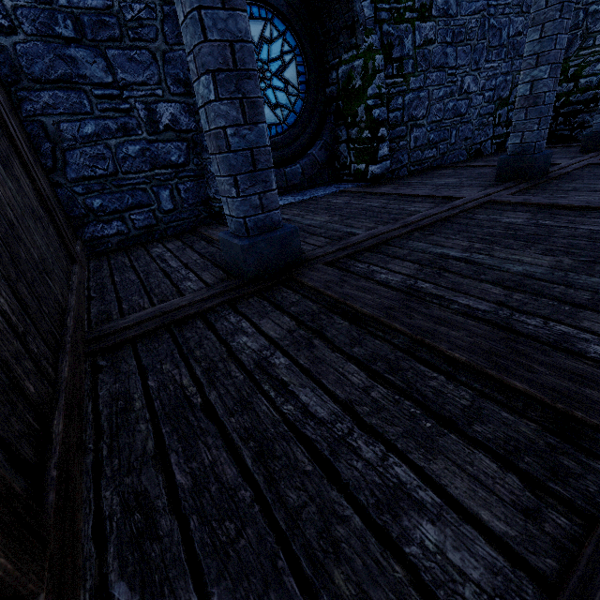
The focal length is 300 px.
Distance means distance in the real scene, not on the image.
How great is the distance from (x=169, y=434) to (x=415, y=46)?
791 cm

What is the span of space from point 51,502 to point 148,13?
16.9ft

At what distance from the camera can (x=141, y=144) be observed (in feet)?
13.3

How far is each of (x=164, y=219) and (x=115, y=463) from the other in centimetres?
405

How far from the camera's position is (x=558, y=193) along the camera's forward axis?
3.79m

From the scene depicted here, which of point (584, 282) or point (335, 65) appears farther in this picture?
point (335, 65)

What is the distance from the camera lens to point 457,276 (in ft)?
7.05

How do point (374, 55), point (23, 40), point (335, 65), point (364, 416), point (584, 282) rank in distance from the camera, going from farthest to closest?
point (335, 65), point (374, 55), point (23, 40), point (584, 282), point (364, 416)

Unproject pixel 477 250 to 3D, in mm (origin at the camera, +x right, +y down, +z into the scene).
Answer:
(1485, -411, 2508)

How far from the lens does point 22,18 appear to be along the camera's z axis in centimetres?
317

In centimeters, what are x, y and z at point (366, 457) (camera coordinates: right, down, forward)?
(23, 55, 104)

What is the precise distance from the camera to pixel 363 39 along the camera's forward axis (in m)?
5.26

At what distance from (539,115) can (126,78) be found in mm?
5566

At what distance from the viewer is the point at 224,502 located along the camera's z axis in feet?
3.18

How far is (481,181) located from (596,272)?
149 inches

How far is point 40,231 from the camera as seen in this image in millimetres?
2023

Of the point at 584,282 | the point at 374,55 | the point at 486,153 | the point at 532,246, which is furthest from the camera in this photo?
the point at 486,153

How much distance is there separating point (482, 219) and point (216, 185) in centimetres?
360

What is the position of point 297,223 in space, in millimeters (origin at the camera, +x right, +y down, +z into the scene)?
(-32, -1058, 4152)

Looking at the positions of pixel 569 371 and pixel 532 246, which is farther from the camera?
pixel 532 246

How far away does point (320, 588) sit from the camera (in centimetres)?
75

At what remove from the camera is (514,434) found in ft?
3.41
